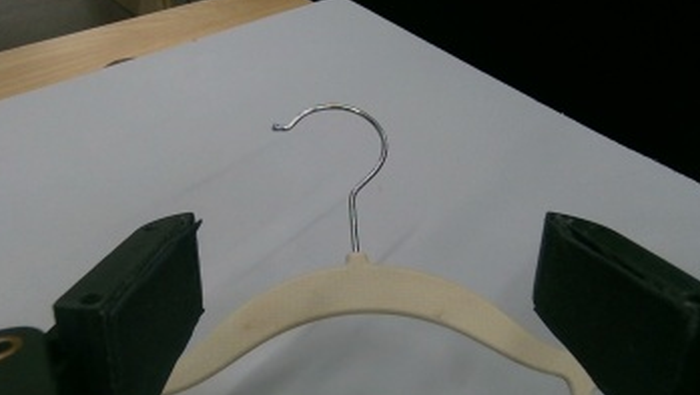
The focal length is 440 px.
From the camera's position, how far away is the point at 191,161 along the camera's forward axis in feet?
0.901

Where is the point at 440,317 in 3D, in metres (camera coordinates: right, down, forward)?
(0.032, 0.043, 0.156)

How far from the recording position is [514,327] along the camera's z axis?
16.0 centimetres

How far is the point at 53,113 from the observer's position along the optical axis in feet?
0.917

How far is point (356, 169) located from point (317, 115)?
0.062 metres

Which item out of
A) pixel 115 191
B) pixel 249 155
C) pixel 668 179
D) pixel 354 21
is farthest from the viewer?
pixel 354 21

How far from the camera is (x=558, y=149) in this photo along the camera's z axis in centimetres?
36.5

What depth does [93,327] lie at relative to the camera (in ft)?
0.195

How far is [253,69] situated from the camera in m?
0.362

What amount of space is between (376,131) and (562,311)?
0.254 metres

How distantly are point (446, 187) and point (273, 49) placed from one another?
20.2cm

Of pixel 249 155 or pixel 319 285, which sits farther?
pixel 249 155

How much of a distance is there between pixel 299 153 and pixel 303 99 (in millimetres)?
66

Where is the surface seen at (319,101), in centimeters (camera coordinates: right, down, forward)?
(-2.5, -7.6, 34.9)

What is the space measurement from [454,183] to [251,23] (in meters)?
0.250

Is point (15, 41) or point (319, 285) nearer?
point (319, 285)

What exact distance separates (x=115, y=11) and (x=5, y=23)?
34.4 cm

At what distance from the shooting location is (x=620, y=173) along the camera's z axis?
358 mm

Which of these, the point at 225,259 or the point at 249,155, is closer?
the point at 225,259

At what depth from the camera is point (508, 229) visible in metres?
0.289

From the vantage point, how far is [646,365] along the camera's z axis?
71 mm

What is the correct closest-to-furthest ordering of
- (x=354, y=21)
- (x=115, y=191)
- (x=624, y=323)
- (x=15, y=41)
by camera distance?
(x=624, y=323) → (x=115, y=191) → (x=354, y=21) → (x=15, y=41)

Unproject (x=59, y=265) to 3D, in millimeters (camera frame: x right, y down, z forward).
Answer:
(-146, 34, 207)
